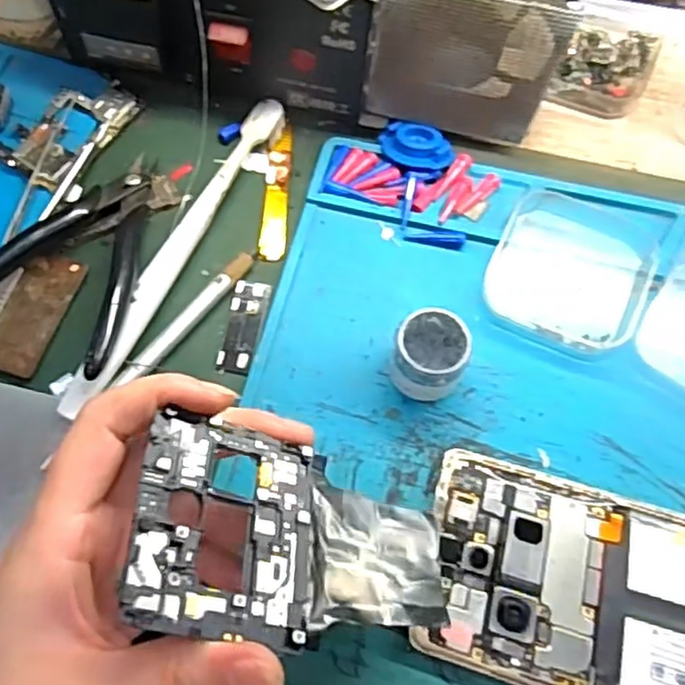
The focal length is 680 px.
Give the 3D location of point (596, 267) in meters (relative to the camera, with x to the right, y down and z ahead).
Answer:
(0.112, -0.035, 0.320)

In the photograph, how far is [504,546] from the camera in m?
0.268

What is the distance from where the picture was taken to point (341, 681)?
0.836 ft

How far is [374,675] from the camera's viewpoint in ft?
0.843

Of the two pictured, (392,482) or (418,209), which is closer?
(392,482)

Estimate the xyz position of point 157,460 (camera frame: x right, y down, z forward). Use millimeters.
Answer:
(-59, 37, 213)

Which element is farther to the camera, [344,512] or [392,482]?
[392,482]

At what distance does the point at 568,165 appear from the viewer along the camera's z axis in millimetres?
347

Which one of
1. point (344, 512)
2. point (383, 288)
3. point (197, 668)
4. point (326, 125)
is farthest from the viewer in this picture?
point (326, 125)

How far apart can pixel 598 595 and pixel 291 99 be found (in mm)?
253

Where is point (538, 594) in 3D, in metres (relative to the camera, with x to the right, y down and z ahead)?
(0.069, 0.090, 0.265)

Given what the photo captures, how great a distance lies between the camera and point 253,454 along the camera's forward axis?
0.763 ft

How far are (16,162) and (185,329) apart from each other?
0.435 ft

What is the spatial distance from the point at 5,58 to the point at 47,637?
30.5 cm

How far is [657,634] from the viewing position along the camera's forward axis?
0.261m

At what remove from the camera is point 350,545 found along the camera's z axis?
0.238 metres

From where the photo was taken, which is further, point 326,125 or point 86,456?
point 326,125

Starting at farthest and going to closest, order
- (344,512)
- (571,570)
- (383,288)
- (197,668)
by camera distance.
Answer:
(383,288) > (571,570) > (344,512) > (197,668)

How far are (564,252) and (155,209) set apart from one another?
19.4 cm

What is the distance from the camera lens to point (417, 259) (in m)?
0.322

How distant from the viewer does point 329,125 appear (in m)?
0.353

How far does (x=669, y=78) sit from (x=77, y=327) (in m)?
0.330
